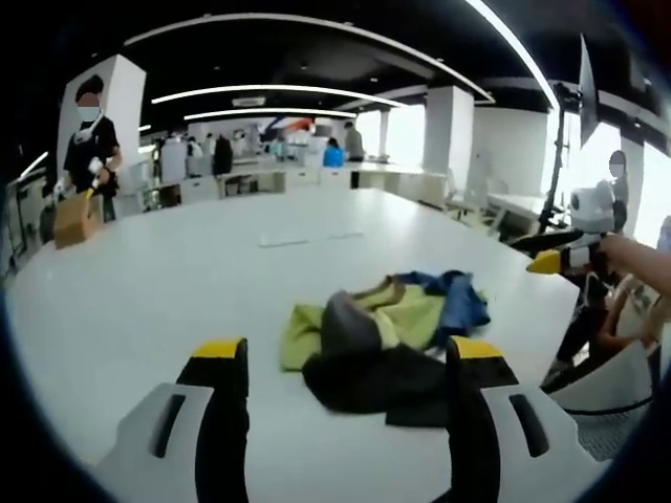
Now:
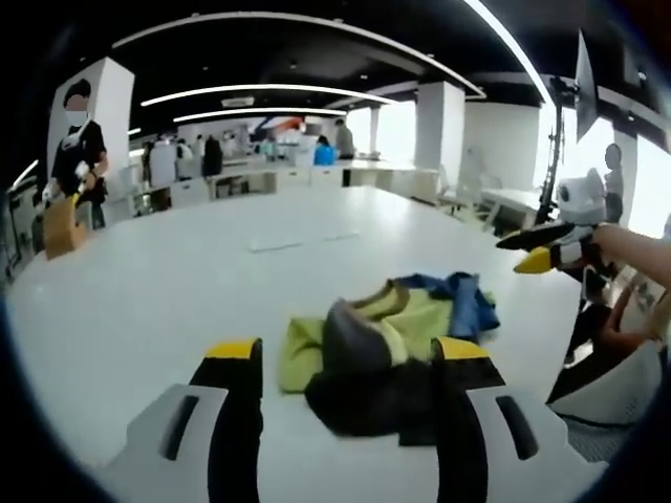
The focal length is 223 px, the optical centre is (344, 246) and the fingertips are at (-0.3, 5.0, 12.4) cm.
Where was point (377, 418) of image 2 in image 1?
[368, 397]
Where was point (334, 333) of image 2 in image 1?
[332, 319]
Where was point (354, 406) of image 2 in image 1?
[347, 384]
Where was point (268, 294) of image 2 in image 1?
[274, 285]
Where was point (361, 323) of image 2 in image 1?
[358, 312]
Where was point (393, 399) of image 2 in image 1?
[384, 381]
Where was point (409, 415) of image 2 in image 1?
[397, 395]
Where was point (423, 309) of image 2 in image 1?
[416, 302]
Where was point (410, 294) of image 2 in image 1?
[406, 289]
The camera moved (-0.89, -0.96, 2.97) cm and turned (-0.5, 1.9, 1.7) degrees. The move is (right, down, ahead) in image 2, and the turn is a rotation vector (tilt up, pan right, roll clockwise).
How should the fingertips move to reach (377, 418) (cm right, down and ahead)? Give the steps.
In image 1: (368, 397)
Lens distortion: too large to triangulate
Depth ≈ 16.4 cm
Right of the camera ≈ 3.1 cm
Down from the camera ≈ 16.4 cm
From the fingertips = (right, down, depth) − fingertips = (3.1, 16.4, 16.4) − (-0.3, 5.0, 12.4) = (3.4, 11.4, 4.0) cm
Between the fingers? no
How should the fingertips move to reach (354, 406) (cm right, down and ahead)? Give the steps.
In image 1: (347, 384)
Lens distortion: too large to triangulate
Depth ≈ 17.3 cm
Right of the camera ≈ 1.0 cm
Down from the camera ≈ 15.2 cm
From the fingertips = (right, down, depth) − fingertips = (1.0, 15.2, 17.3) − (-0.3, 5.0, 12.4) = (1.3, 10.2, 4.9) cm
Between the fingers? no
